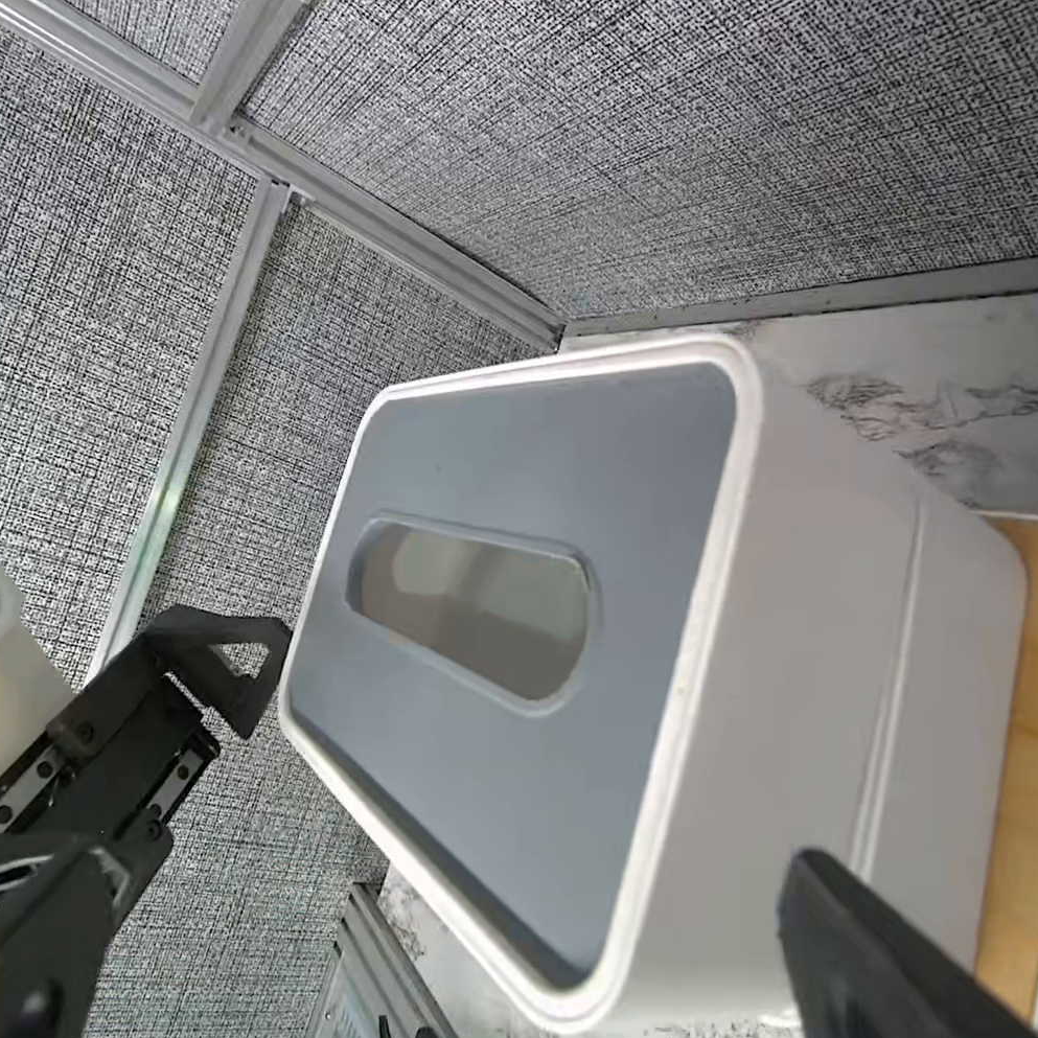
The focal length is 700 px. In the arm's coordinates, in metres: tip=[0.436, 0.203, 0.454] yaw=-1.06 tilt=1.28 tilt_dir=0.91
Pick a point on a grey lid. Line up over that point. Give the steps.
Grey lid: at (573, 467)
Going straight down, the gripper lands at: (617, 920)
Gap right in the image ≈ -0.002 m
Gap up in the image ≈ 0.087 m
Image right, in the arm's axes = (cos(yaw), sin(yaw)) = (cos(-1.06), sin(-1.06)) = (0.489, -0.872)
Image up, in the arm's axes = (-sin(yaw), cos(yaw)) = (0.872, 0.489)
Move = gap right · image right + gap up · image up = -0.002 · (0.489, -0.872) + 0.087 · (0.872, 0.489) = (0.075, 0.044) m
New position = tip + move = (0.436, 0.203) + (0.075, 0.044) = (0.511, 0.247) m
Length of the move = √(0.075² + 0.044²) = 0.087 m
Lined up already (within 0.02 m)? 0.087 ≥ 0.02, so no
